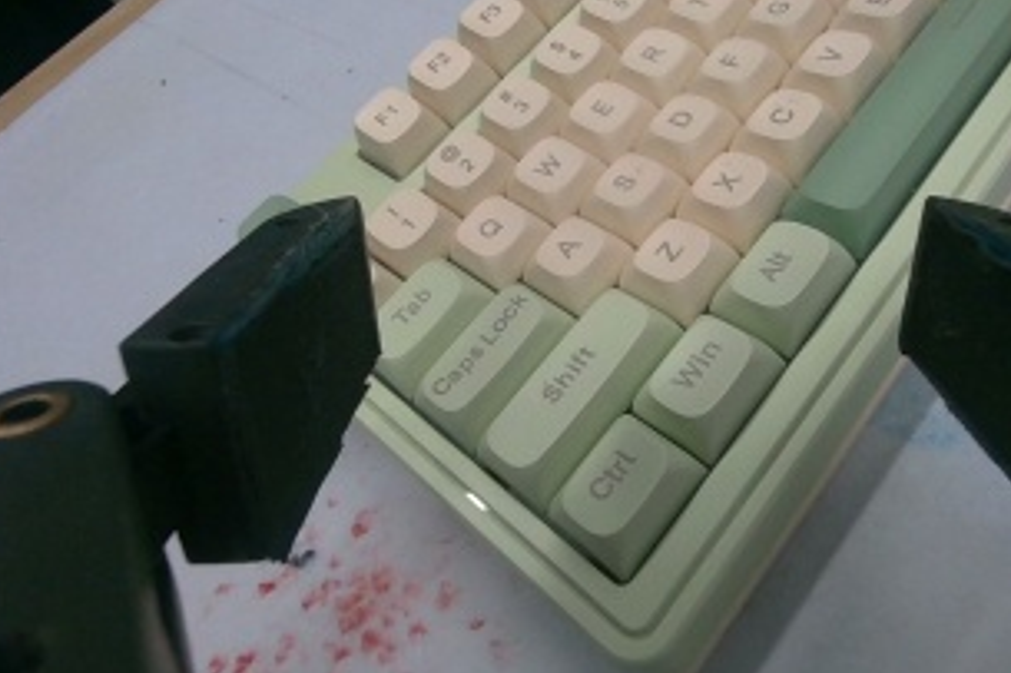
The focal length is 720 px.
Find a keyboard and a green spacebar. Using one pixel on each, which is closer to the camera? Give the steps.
Keyboard: pixel (750, 64), depth ≈ 15.5 cm
Green spacebar: pixel (850, 197), depth ≈ 13.2 cm
Compare the depths: 13.2 < 15.5
Answer: green spacebar
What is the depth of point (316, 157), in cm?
24.2
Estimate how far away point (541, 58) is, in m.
0.171
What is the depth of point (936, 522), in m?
0.124
